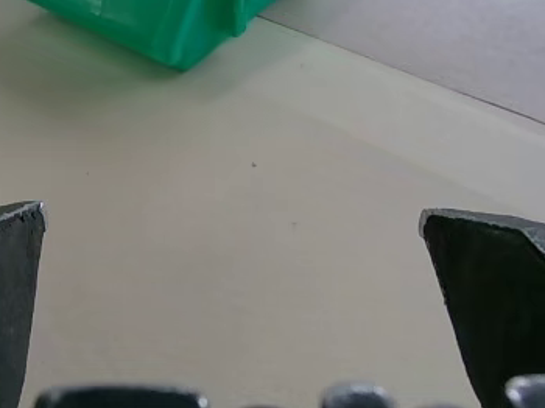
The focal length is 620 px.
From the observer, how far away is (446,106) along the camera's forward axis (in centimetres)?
28.0

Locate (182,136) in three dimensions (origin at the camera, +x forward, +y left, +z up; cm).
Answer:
(26.4, 3.9, 2.9)

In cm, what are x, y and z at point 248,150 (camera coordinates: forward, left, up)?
(26.0, 1.0, 2.2)

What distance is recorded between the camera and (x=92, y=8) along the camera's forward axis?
0.28 m

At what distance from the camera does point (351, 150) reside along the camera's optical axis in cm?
26.1

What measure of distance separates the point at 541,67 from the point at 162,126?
0.17 m

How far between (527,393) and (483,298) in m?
0.04

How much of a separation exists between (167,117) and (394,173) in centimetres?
10.0

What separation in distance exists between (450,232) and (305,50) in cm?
22.1

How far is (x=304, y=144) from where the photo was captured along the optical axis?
0.862 ft

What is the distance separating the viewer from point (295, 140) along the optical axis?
26.4 cm

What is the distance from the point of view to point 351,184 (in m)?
0.25

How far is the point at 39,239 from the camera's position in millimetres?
99

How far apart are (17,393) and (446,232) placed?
0.07 metres

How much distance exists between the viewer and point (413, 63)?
0.975ft

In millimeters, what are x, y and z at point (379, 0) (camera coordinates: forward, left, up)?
(330, -55, 106)

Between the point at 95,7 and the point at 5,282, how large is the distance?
0.740 feet

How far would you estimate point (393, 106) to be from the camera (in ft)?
0.91
